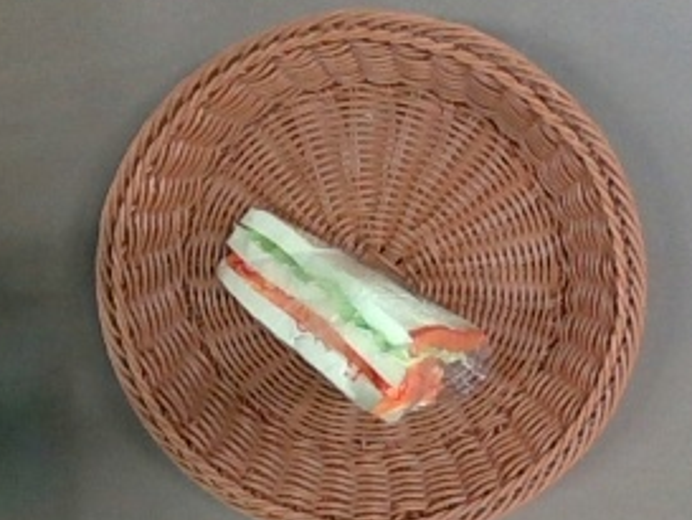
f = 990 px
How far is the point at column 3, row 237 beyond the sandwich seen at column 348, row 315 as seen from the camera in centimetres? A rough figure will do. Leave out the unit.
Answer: 11
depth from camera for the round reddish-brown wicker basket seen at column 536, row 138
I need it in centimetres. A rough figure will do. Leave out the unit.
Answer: 52
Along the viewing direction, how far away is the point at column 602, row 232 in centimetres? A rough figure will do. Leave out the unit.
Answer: 51
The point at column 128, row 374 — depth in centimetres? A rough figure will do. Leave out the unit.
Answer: 55
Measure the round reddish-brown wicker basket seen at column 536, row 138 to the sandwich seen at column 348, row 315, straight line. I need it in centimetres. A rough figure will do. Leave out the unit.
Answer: 14
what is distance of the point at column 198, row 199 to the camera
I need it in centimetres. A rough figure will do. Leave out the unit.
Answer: 57
